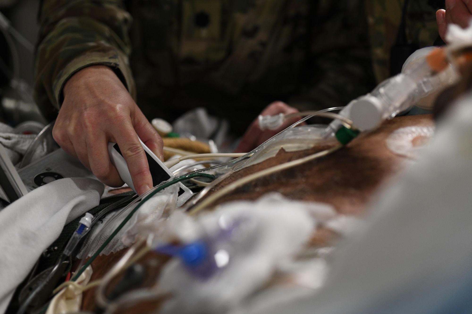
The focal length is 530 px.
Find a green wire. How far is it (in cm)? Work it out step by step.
Position in the image: (130, 215)
Edge pixels: (70, 279), (201, 173)
Size in pixels = sqrt((201 - 70)^2 + (279 - 173)^2) = 169 px
Actual size ≈ 22.0 cm
Depth = focal length * actual size / size in pixels = 530 * 22.0 / 169 = 69.0 cm
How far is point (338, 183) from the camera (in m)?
0.585
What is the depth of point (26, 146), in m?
0.937
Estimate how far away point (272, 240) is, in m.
0.506
